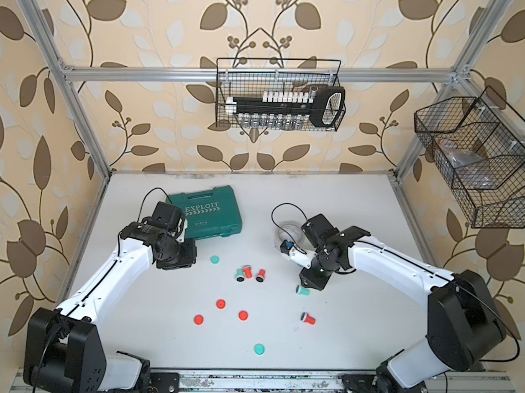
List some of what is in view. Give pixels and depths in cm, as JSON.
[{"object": "black white tool in basket", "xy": [325, 107], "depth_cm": 85.0}, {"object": "aluminium cage frame", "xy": [454, 75], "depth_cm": 91.8}, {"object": "plastic bag in basket", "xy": [472, 171], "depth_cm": 71.5}]
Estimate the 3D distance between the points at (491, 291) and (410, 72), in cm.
65.7
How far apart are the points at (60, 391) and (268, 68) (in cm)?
91.0
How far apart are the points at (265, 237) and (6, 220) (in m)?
0.715
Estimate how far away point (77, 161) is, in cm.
107.1
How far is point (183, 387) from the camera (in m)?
0.766
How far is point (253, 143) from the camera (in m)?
1.159
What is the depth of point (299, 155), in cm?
120.2
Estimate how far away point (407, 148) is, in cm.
116.5
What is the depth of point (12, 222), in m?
0.764
